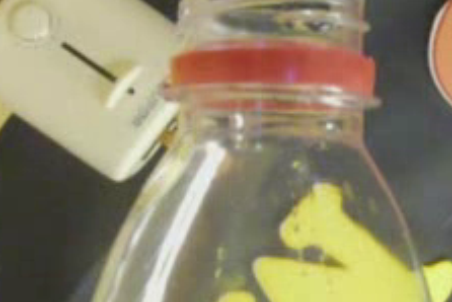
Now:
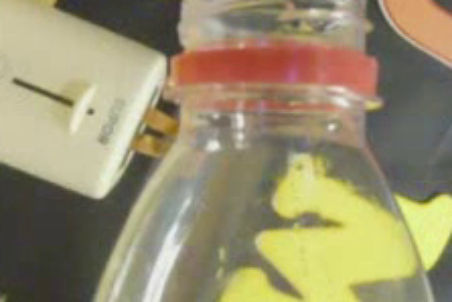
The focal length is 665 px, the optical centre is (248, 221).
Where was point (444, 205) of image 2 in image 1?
[446, 271]
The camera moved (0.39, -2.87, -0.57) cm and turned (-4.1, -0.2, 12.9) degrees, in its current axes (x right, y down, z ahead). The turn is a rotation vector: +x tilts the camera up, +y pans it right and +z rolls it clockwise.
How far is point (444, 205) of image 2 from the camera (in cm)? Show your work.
In image 1: (446, 271)
Lens distortion: too large to triangulate
Depth by eye ~ 93.6 cm
